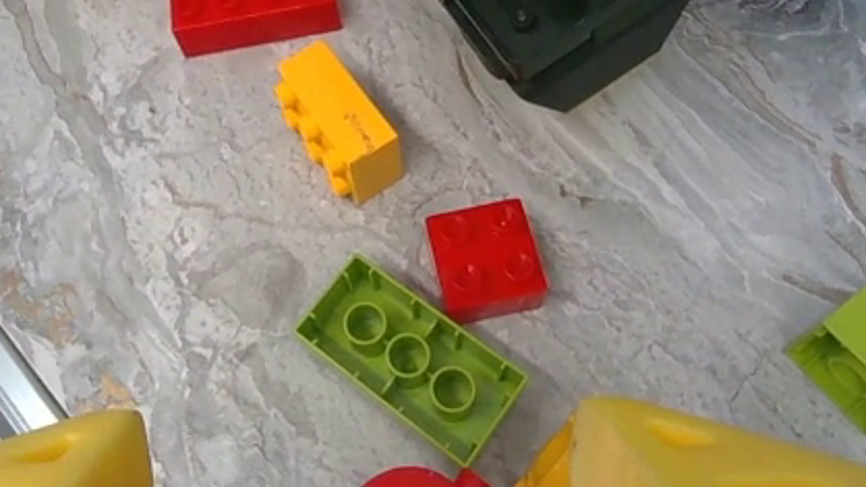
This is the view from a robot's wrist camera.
Using only one horizontal arrow key, which one, left or right, walks a crosshair from the yellow brick at column 338, row 121 onto the red square brick at column 487, row 255?
Answer:
right
Which piece, right or left, would the yellow brick at column 338, row 121 land in if the picture were sliced top to bottom at a point between the red square brick at column 487, row 255 and the yellow brick at column 338, row 121?
Answer:
left
